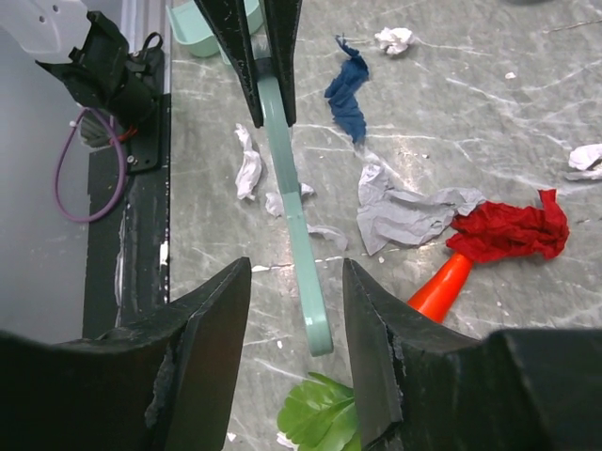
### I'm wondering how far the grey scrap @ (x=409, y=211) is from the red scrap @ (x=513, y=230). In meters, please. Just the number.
0.099

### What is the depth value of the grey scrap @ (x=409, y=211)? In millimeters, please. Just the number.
391

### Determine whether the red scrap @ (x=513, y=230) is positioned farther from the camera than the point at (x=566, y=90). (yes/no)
No

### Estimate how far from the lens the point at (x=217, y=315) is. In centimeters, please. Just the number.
9.8

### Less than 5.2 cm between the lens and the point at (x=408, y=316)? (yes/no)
No

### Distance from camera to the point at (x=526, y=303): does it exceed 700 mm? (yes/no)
No

